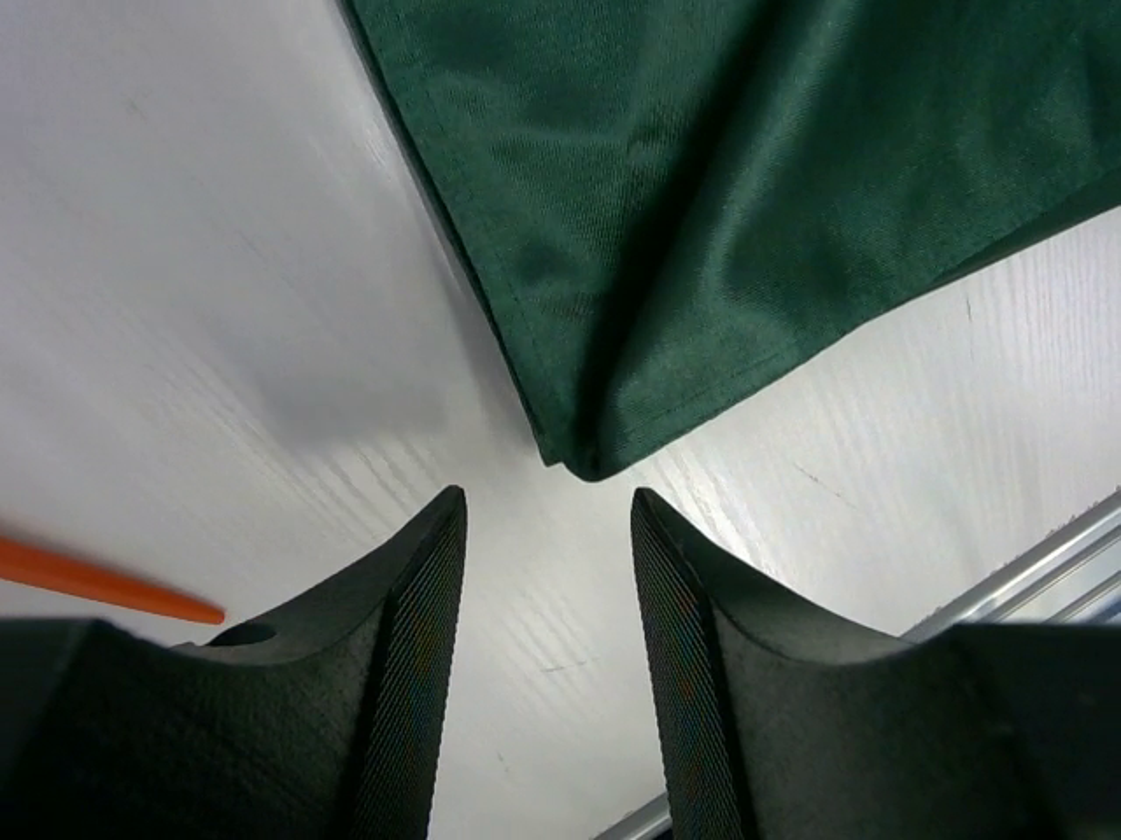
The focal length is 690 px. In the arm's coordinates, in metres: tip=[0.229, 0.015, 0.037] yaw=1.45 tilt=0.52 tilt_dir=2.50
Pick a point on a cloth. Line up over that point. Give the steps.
Cloth: pixel (687, 191)
Where the gripper would land: (515, 448)
Error right in the picture: about 0.041 m
Error up in the picture: about 0.062 m
Picture right, in the arm's axes = (cos(yaw), sin(yaw)) = (cos(1.45), sin(1.45)) = (0.121, 0.993)
Picture up, in the arm's axes = (-sin(yaw), cos(yaw)) = (-0.993, 0.121)
Move = error right * picture right + error up * picture up = 0.041 * (0.121, 0.993) + 0.062 * (-0.993, 0.121) = (-0.057, 0.048) m
New position = tip + move = (0.229, 0.015) + (-0.057, 0.048) = (0.172, 0.063) m
Distance to move = sqrt((-0.057)^2 + 0.048^2) = 0.075 m
Lined up already (within 0.02 m)? 0.075 >= 0.02, so no
